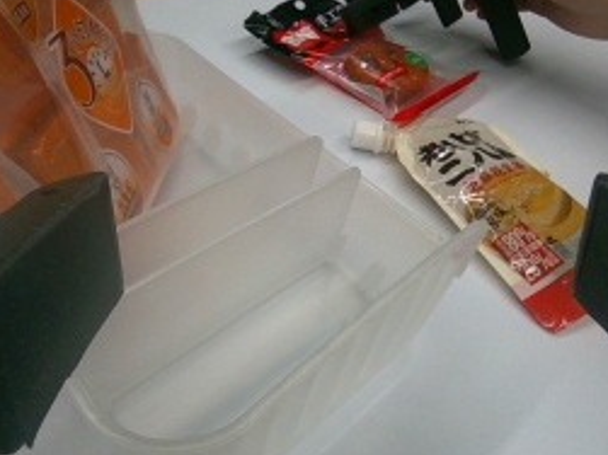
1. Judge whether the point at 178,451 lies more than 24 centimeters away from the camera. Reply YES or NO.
NO
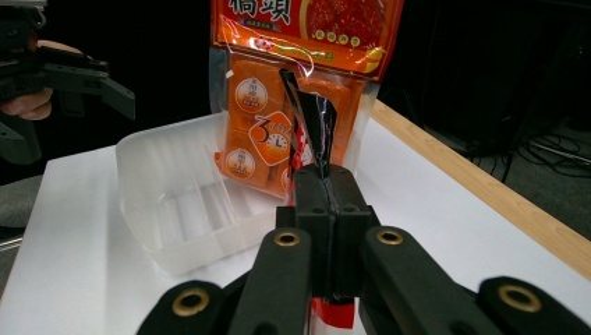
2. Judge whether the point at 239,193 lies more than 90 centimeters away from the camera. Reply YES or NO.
NO
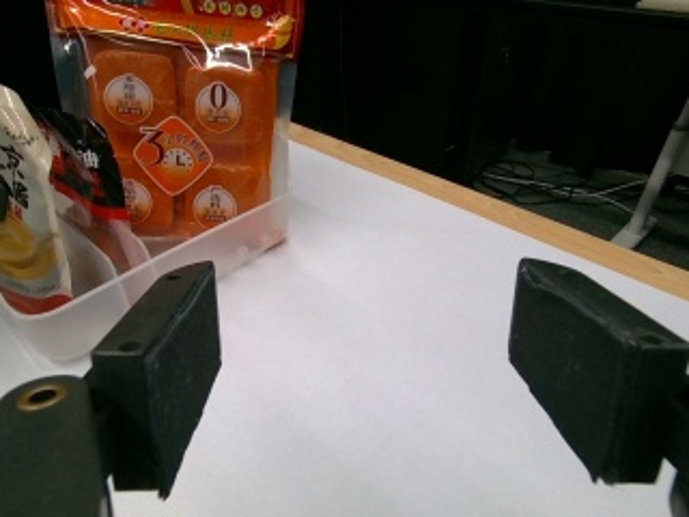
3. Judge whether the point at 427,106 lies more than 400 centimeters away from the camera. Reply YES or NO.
NO
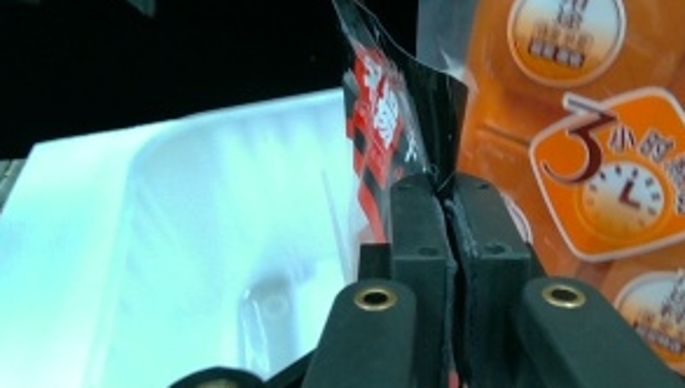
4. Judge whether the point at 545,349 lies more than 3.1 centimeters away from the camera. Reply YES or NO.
YES
